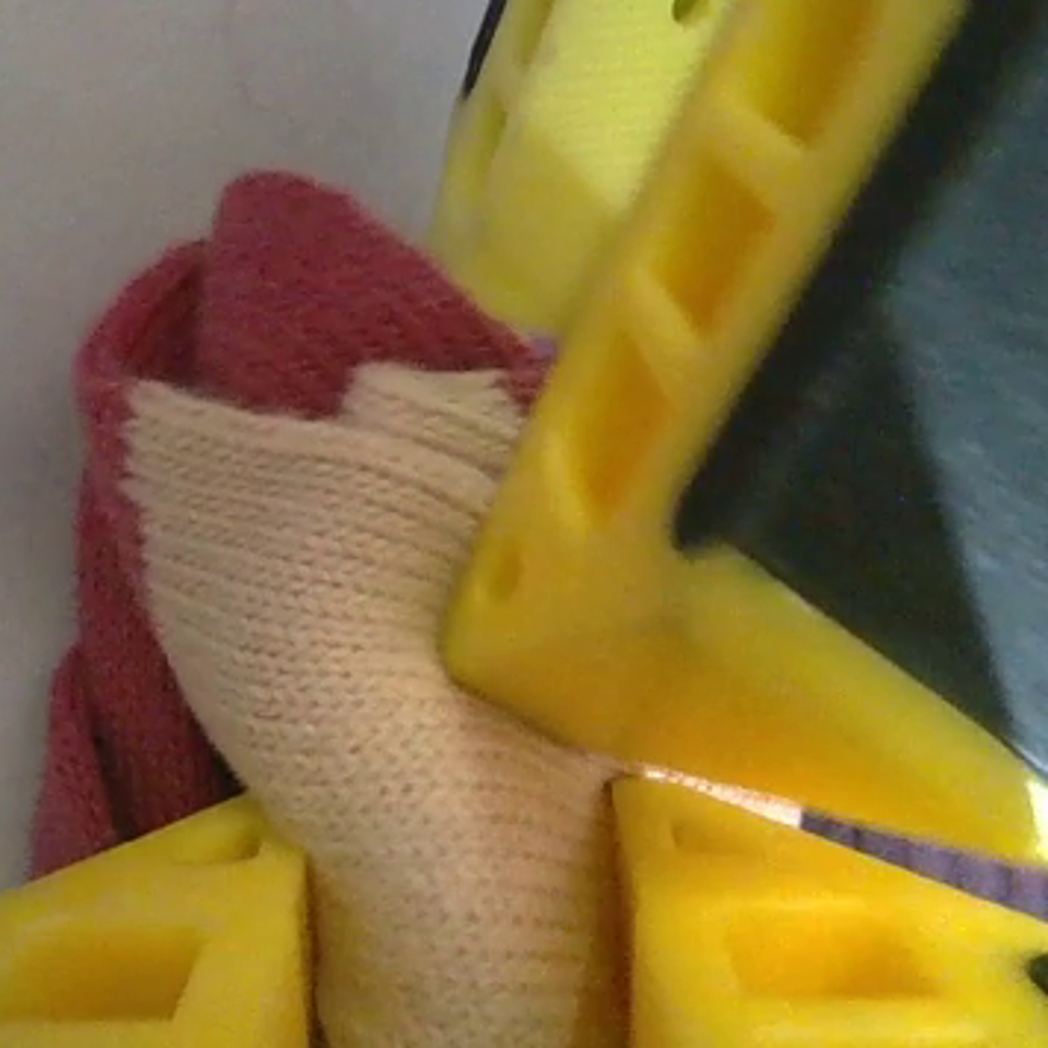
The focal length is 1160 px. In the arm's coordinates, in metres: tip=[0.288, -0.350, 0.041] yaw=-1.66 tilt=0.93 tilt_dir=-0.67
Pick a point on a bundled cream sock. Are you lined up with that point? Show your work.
Bundled cream sock: at (304, 566)
Where the gripper would land, going straight down: (468, 847)
Gap right in the picture ~ -0.022 m
Gap up in the picture ~ 0.019 m
Picture right, in the arm's axes = (cos(yaw), sin(yaw)) = (cos(-1.66), sin(-1.66)) = (-0.089, -0.996)
Picture up, in the arm's axes = (-sin(yaw), cos(yaw)) = (0.996, -0.089)
Move = gap right * picture right + gap up * picture up = -0.022 * (-0.089, -0.996) + 0.019 * (0.996, -0.089) = (0.021, 0.020) m
Goal = tip + move = (0.288, -0.350) + (0.021, 0.020) = (0.309, -0.330) m
Length of the move = sqrt(0.021**2 + 0.020**2) = 0.029 m
Lined up (within 0.02 m)? 0.029 >= 0.02, so no
